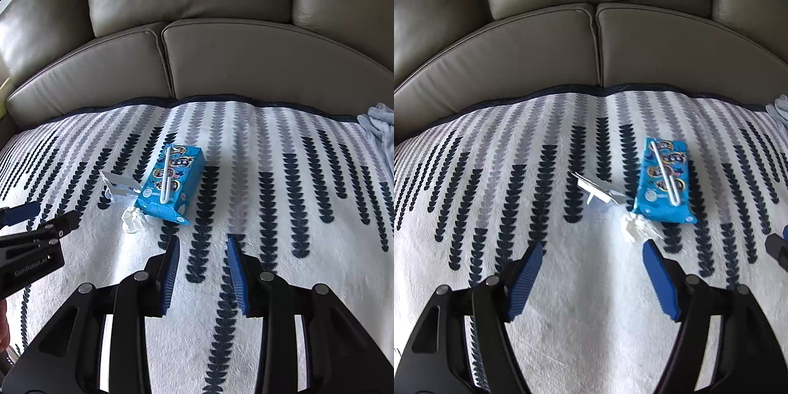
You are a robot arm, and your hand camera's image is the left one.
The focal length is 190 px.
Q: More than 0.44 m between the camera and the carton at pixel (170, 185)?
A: no
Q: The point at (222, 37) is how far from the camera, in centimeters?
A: 29.5 cm
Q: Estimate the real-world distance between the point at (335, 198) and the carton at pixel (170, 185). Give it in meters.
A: 0.265 m
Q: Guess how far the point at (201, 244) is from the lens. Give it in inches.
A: 9.8 in
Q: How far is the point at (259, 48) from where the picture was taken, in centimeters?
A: 29.9 cm
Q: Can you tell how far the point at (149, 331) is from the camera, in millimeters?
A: 197 mm
